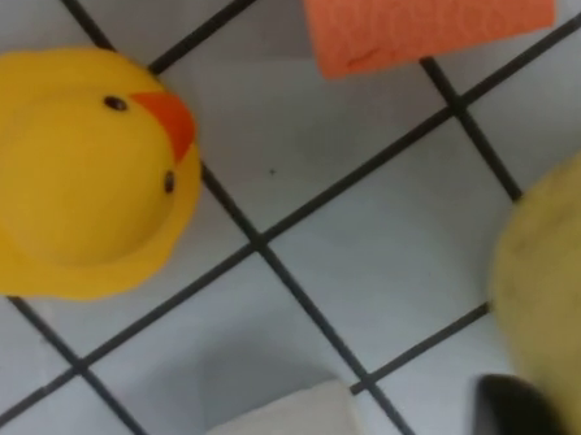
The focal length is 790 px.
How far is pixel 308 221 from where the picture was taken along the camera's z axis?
16.2 centimetres

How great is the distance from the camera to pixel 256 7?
151 mm

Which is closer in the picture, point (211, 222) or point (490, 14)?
point (490, 14)

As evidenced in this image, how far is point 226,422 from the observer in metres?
0.172

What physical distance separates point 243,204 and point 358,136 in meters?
0.027

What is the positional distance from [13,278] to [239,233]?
45 millimetres

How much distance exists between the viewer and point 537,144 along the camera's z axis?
0.158 meters

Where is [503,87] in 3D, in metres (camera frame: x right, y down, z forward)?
(0.041, -0.025, 0.155)

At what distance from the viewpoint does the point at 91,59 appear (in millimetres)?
137

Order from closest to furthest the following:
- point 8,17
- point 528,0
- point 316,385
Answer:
1. point 528,0
2. point 8,17
3. point 316,385

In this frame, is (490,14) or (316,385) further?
(316,385)

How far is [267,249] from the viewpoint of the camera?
163mm

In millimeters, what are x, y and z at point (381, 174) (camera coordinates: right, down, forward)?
(18, -9, 159)

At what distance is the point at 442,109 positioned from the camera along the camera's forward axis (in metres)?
0.156

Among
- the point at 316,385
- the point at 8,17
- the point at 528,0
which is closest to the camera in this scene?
the point at 528,0

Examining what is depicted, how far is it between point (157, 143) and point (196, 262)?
1.85 inches

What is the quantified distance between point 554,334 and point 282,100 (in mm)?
72

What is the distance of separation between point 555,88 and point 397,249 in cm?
4.4

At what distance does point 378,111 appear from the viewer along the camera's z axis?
0.156 meters

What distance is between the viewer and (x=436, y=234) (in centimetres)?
16.3

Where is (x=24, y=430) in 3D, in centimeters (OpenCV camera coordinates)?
(-5.8, 4.7, 17.3)

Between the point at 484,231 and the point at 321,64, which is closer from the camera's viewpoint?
the point at 321,64

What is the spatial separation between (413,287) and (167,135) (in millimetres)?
67
